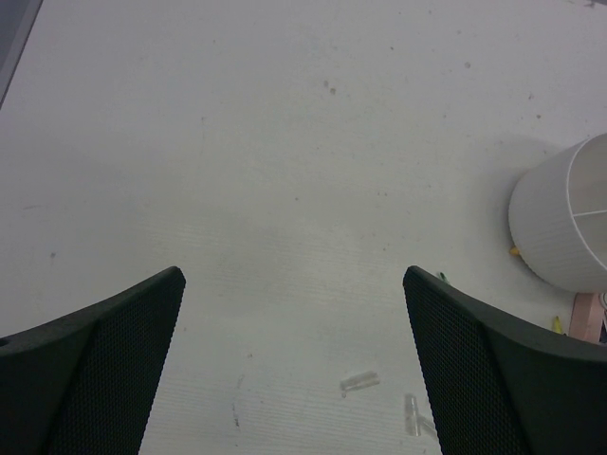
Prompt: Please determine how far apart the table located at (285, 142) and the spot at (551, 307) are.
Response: approx. 336 mm

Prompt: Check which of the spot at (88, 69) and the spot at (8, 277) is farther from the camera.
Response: the spot at (88, 69)

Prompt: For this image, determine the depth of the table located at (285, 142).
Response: approx. 383 mm

